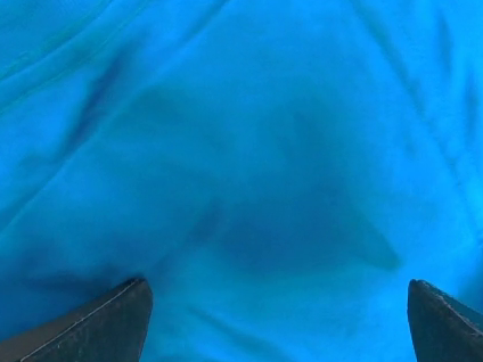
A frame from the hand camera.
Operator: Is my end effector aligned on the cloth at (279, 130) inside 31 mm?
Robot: no
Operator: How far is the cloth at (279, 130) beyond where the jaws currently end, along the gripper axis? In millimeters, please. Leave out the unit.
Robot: 29
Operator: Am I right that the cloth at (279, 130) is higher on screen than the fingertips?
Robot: yes
